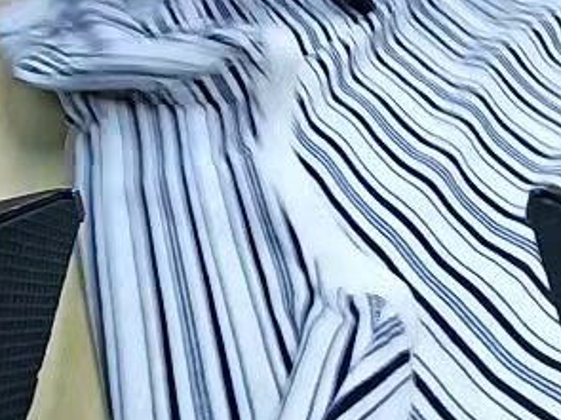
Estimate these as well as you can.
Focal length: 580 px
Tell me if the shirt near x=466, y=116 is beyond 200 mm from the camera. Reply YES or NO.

YES

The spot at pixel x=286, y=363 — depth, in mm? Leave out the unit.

189

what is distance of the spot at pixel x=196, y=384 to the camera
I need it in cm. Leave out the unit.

18.7

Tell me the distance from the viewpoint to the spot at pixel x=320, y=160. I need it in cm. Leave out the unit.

24.1

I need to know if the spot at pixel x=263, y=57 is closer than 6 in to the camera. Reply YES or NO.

NO

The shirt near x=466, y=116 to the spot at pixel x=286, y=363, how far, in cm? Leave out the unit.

13.7

